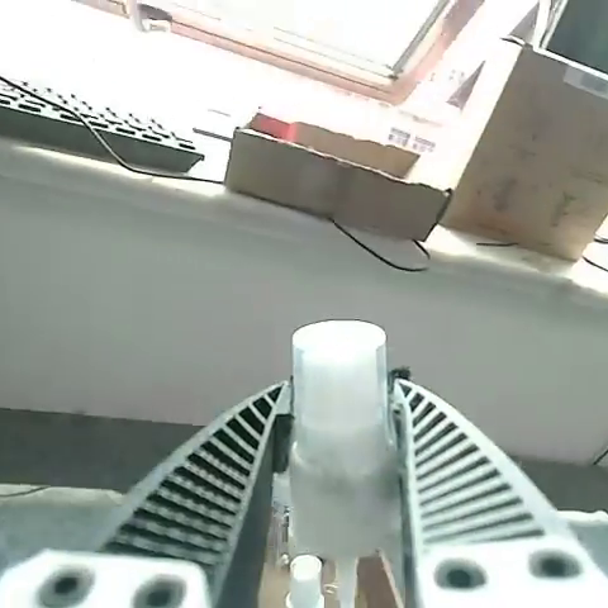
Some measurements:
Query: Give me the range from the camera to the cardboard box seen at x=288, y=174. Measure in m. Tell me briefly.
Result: The camera is separated from the cardboard box seen at x=288, y=174 by 0.458 m.
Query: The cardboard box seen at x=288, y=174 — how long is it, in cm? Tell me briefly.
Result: At full length, the cardboard box seen at x=288, y=174 measures close to 17.9 cm.
